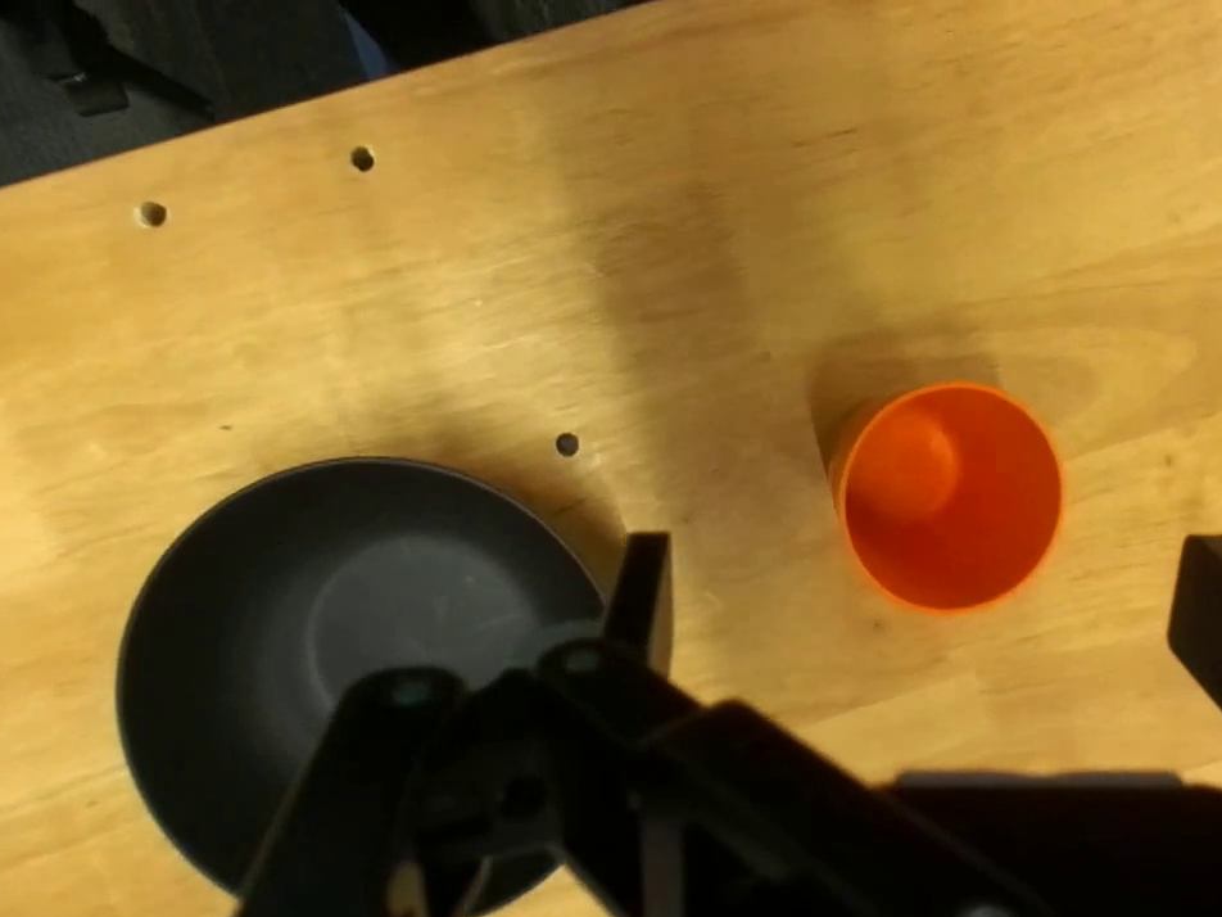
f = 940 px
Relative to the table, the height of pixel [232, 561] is 4.0 cm.
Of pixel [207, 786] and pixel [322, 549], pixel [322, 549] is lower.
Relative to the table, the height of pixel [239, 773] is 3.0 cm.
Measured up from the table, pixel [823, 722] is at 0.0 cm.
